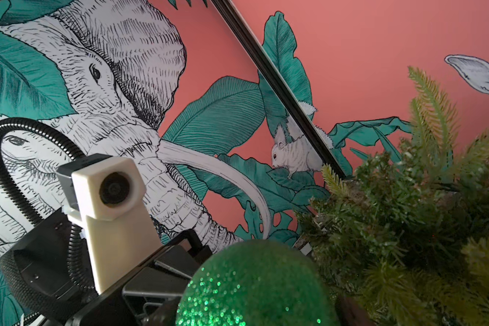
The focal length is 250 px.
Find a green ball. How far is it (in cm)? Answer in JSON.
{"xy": [257, 323], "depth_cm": 6.5}
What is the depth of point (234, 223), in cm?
77.8
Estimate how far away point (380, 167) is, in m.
0.186
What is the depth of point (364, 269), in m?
0.170
